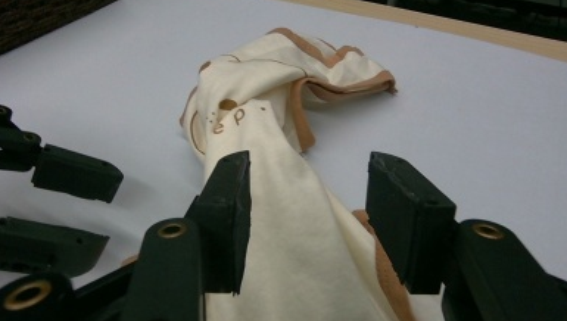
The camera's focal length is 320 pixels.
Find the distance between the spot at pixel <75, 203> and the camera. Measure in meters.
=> 0.204 meters.
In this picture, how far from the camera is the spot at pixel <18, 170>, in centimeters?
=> 16.2 centimeters.
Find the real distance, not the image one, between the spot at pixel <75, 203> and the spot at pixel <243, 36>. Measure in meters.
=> 0.232 meters.
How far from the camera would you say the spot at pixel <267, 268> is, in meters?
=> 0.142 meters.
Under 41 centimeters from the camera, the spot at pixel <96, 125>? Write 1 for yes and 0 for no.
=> 1
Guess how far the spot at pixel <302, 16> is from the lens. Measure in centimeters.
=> 37.2 centimeters.
